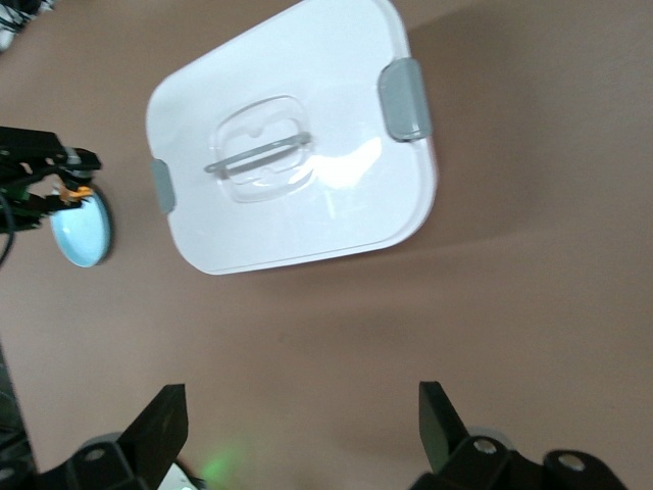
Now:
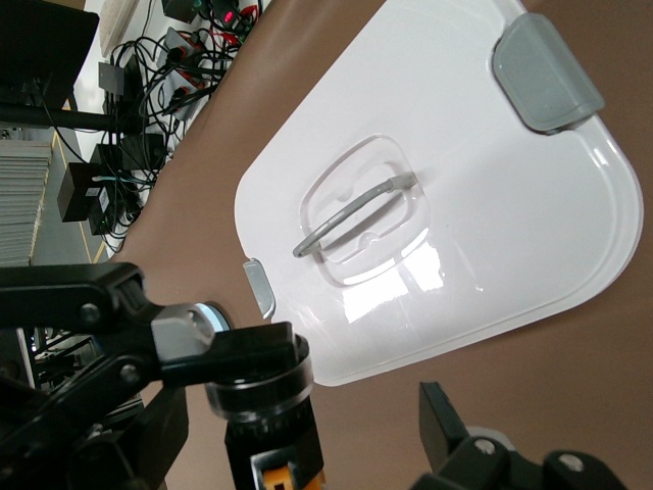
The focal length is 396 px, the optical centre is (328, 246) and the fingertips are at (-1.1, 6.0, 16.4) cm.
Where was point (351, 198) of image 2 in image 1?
[260, 139]
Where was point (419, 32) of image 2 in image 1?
[338, 31]
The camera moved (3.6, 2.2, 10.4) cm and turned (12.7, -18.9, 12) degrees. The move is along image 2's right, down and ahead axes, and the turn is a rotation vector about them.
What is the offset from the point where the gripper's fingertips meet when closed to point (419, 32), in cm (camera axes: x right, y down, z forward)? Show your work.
Match in image 1: (338, 31)
Lens distortion: small
Without the rotation = (338, 31) rotated by (-12.7, 18.9, -12) degrees = (432, 116)
Disparity in y = 116 - 32 = 84 px
Pixels from centre = 116 - 246 = -130 px
Depth = (focal length * move down - pixels from centre * move ahead) / disparity = (396 * 2.2 - (-130) * 10.4) / 84 = (871.2 - (-1352)) / 84 = 2223.2 / 84 = 26.5 cm
Right of the camera = (x - centre x) * depth / focal length = (419 - 328) * 26.5 / 396 = 6.1 cm
Down from the camera = (y - centre y) * depth / focal length = (32 - 246) * 26.5 / 396 = -14.3 cm
From the fingertips = (right, down, depth) - fingertips = (6.1, -14.3, 26.5) - (-1.1, 6.0, 16.4) = (7.2, -20.3, 10.1) cm
Would the fingertips close on that exact spot? no
